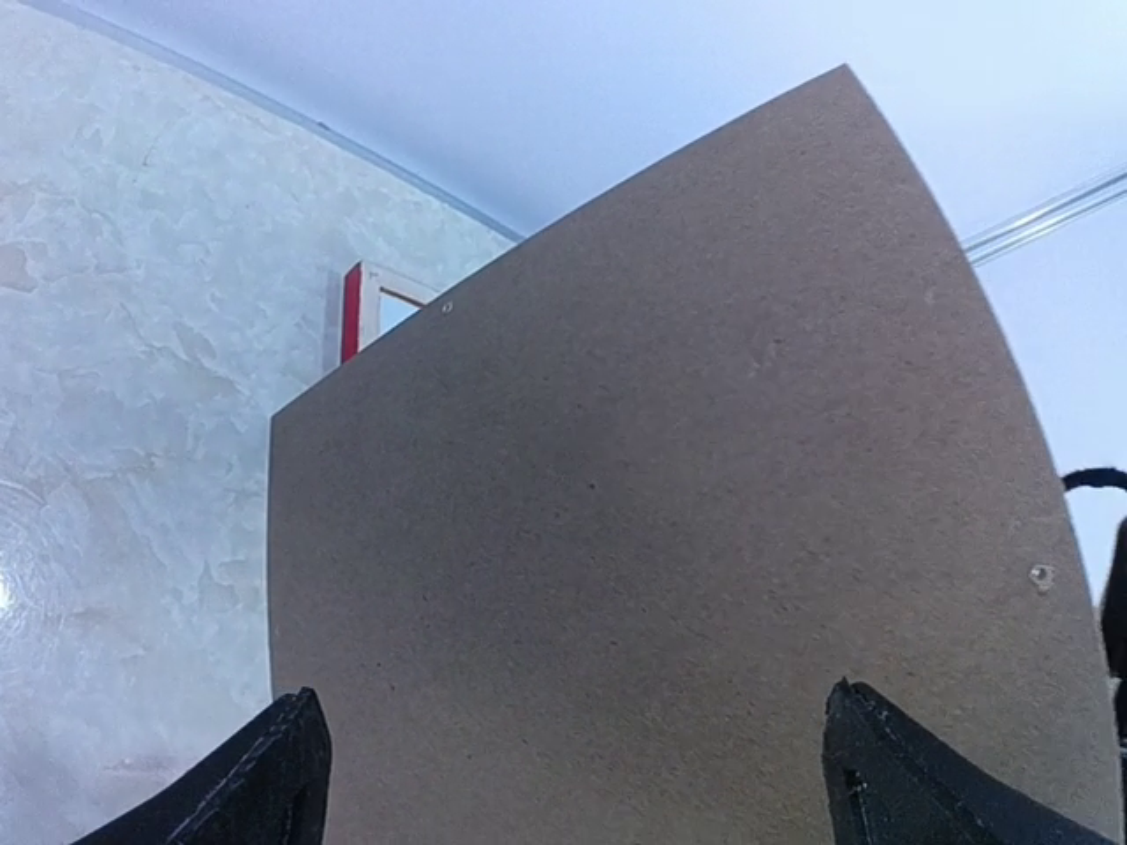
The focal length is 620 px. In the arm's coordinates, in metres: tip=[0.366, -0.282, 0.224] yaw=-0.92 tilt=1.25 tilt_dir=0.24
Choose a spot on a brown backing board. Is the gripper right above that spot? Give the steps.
Brown backing board: pixel (701, 462)
Going straight down, the gripper lands at: (188, 731)
Error right in the picture ≈ 0.037 m
Error up in the picture ≈ 0.065 m
Picture right, in the arm's axes = (cos(yaw), sin(yaw)) = (cos(-0.92), sin(-0.92)) = (0.606, -0.796)
Picture up, in the arm's axes = (-sin(yaw), cos(yaw)) = (0.796, 0.606)
Move = error right · picture right + error up · picture up = 0.037 · (0.606, -0.796) + 0.065 · (0.796, 0.606) = (0.074, 0.010) m
Goal = tip + move = (0.366, -0.282) + (0.074, 0.010) = (0.440, -0.272) m
Distance to move = √(0.074² + 0.010²) = 0.075 m
Lined up (within 0.02 m)? 0.075 ≥ 0.02, so no
